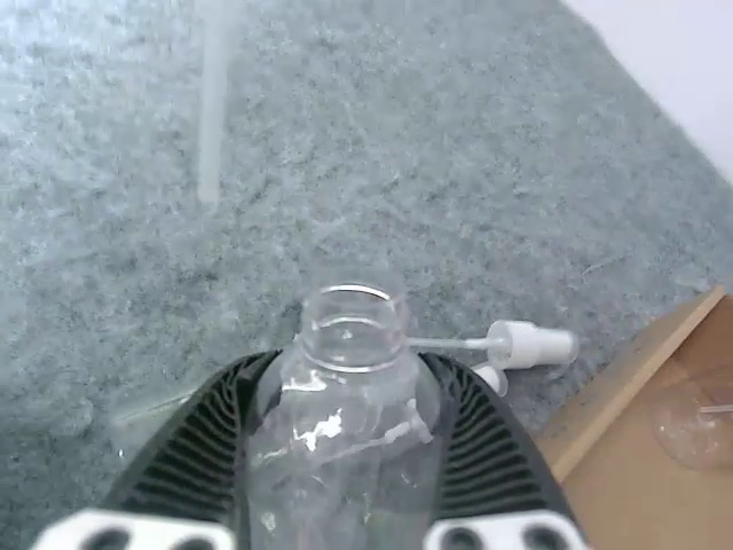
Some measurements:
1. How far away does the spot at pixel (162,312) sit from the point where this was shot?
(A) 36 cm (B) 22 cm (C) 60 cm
B
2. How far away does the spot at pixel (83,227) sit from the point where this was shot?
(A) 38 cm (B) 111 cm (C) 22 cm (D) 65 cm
C
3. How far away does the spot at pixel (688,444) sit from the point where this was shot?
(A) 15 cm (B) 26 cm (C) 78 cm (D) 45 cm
B
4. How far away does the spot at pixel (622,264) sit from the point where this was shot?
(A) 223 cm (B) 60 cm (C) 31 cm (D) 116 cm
C
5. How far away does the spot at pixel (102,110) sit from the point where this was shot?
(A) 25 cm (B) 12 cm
A
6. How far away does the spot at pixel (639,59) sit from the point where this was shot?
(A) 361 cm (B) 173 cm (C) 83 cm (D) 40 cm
D
